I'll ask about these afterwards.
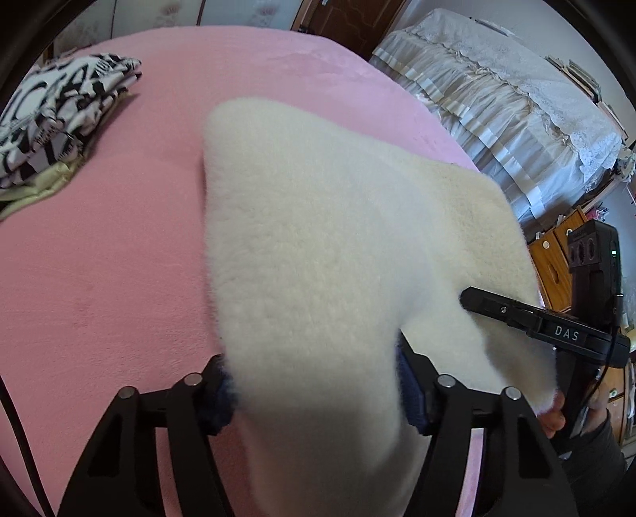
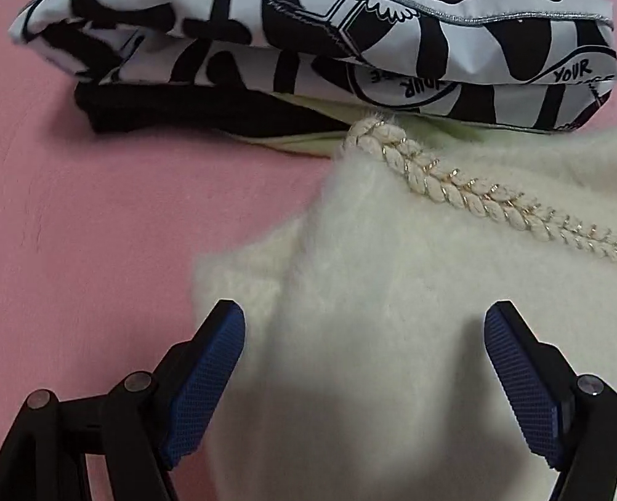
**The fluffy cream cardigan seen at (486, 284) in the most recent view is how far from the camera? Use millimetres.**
118 mm

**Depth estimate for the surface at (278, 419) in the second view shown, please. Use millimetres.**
107 mm

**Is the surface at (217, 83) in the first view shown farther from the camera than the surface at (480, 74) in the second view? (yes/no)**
yes

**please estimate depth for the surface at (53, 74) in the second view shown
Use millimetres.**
194 mm

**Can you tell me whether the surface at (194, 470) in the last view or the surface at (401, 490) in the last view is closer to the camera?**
the surface at (401, 490) in the last view

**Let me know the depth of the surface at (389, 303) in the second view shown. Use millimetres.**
116 mm

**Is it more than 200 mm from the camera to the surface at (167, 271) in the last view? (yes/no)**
no

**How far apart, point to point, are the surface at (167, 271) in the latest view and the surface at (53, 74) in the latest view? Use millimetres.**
173 mm

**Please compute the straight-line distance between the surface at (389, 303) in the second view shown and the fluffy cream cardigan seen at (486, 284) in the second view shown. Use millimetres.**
35 mm

